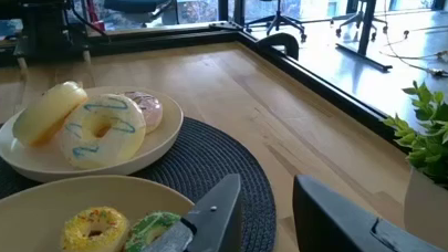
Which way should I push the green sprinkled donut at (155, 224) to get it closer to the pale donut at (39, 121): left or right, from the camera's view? left
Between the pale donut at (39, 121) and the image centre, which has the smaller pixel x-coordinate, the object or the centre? the object
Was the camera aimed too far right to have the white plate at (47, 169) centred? yes
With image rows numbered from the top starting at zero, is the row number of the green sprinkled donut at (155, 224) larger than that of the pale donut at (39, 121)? yes
